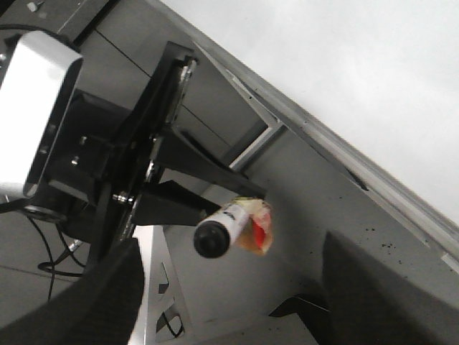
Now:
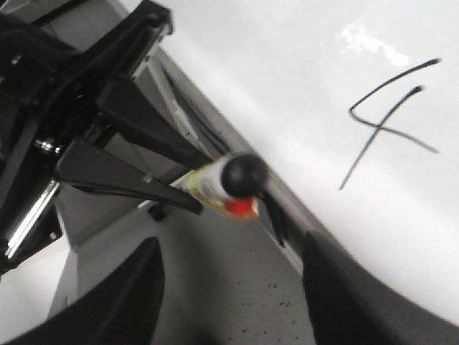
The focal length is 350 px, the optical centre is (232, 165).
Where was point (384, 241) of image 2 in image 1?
[442, 166]
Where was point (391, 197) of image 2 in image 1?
[441, 113]
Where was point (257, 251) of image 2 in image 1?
[348, 197]
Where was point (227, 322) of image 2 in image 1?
hidden
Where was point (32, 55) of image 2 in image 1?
moved
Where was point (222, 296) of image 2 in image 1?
[319, 245]
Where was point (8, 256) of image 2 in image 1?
moved
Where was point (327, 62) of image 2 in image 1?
out of view
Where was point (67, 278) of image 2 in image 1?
[157, 247]
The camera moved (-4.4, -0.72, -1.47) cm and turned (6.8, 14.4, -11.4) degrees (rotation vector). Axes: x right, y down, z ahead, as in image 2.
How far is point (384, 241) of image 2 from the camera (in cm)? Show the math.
In image 1: (442, 166)
Lens distortion: small
With the camera's turn undone = (442, 166) rotated by (-6.8, -14.4, 11.4) degrees = (331, 235)
Disparity in x = 331 − 384 = -53 px
Pixels from centre = 331 − 232 = 99 px
Depth = (focal length × move right − pixels from centre × move ahead) / disparity = (350 × (-4.4) − 99 × (-1.47)) / (-53) = (-1540 − (-145.53)) / (-53) = -1394.47 / (-53) = 26.3 cm
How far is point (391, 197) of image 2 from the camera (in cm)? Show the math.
In image 1: (441, 113)
Lens distortion: small
With the camera's turn undone = (441, 113) rotated by (-6.8, -14.4, 11.4) degrees = (337, 188)
Disparity in x = 337 − 391 = -54 px
Pixels from centre = 337 − 232 = 105 px
Depth = (focal length × move right − pixels from centre × move ahead) / disparity = (350 × (-4.4) − 105 × (-1.47)) / (-54) = (-1540 − (-154.35)) / (-54) = -1385.65 / (-54) = 25.7 cm
